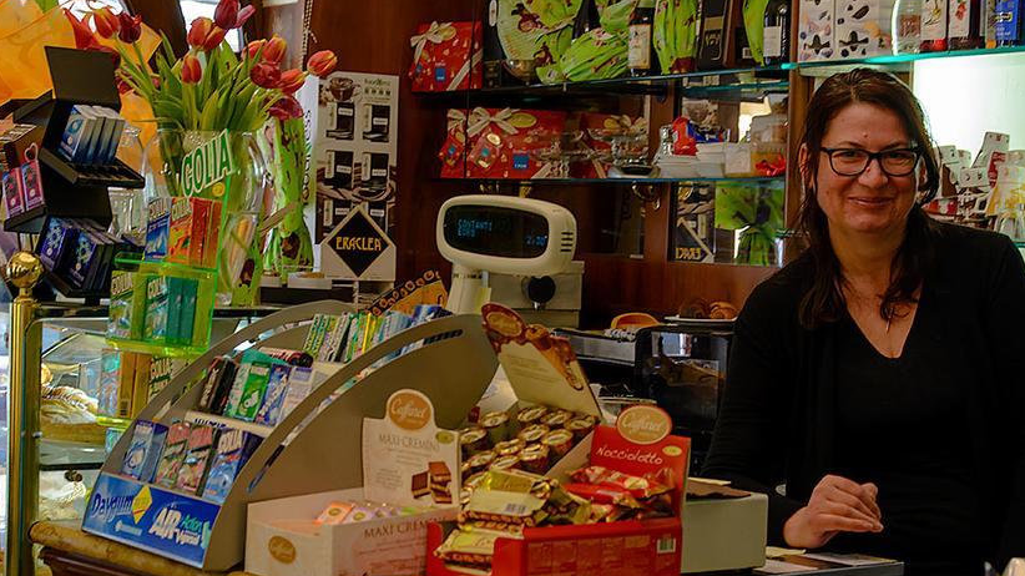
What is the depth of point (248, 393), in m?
2.04
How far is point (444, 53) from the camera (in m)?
5.95
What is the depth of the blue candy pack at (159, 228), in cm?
240.4
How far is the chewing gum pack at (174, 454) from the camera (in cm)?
203.3
